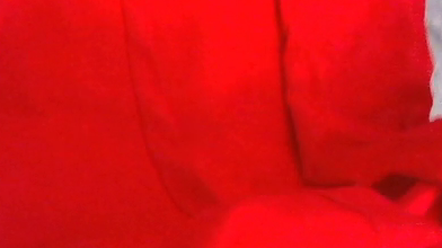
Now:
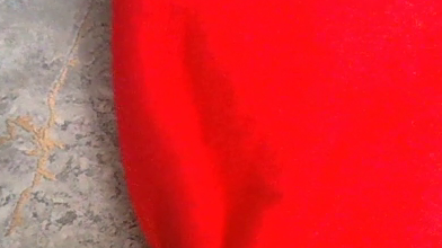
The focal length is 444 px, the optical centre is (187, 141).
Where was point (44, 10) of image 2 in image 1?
out of view
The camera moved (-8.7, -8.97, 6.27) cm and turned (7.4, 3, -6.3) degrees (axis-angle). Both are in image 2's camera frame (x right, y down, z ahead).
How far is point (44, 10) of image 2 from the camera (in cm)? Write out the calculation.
Match in image 1: out of view, so can't triangulate
Depth ~ 8.0 cm
